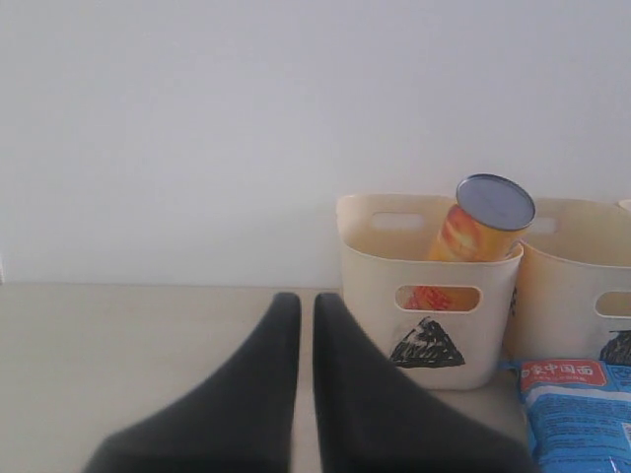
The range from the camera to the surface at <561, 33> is 0.546 metres.
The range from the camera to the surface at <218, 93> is 0.576 metres.
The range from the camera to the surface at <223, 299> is 0.649 metres.
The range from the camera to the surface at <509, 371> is 0.510 metres.
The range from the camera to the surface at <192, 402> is 0.071 metres.
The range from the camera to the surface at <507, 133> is 0.588 metres.
